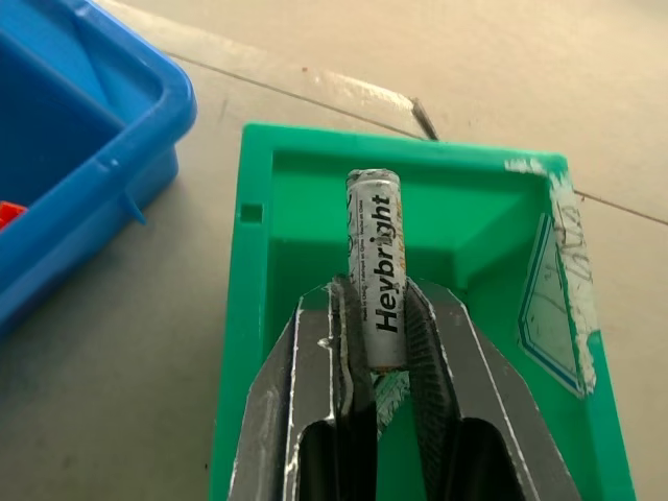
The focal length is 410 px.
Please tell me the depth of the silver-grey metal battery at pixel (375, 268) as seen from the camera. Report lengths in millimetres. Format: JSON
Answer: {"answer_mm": 92}
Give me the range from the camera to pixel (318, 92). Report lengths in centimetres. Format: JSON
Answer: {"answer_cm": 25.5}
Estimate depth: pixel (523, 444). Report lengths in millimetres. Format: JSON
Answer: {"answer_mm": 55}
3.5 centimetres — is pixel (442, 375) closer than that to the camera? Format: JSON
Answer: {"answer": false}
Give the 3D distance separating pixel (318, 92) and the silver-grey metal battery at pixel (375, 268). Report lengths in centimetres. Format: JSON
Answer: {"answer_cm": 19.4}
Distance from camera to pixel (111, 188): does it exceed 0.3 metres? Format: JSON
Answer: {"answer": false}
